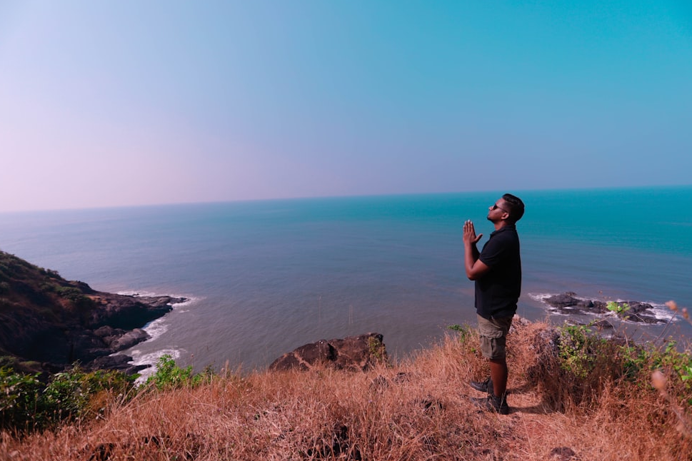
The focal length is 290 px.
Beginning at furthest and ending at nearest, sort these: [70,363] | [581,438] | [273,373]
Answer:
[70,363] → [273,373] → [581,438]

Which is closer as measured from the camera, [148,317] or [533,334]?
[533,334]

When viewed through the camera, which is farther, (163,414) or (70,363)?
(70,363)

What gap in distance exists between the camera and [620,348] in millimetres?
3683

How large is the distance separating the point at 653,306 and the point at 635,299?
6.40ft

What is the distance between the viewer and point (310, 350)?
1330 centimetres

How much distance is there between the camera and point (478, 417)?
3271 mm

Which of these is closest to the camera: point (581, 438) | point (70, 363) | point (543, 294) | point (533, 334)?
point (581, 438)

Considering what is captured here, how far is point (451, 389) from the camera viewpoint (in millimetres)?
3882

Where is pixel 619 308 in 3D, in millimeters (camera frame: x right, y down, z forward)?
(3324, 960, 3521)

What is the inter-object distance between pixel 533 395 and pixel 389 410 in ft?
7.69

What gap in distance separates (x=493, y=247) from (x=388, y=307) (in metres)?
26.9

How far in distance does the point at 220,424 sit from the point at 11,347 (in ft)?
87.8

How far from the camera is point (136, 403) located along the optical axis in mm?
3261

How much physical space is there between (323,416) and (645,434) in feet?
9.52

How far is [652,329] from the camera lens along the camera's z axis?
20825mm

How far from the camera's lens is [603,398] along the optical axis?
312 cm

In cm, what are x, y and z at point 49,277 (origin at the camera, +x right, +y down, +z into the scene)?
(-2891, 465, 2886)

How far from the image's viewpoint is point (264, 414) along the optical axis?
303cm

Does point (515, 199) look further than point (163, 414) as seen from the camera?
Yes

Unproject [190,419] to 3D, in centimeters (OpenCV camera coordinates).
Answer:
(-151, 185, 286)

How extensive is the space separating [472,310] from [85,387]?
2846cm

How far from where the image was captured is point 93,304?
27.4 m
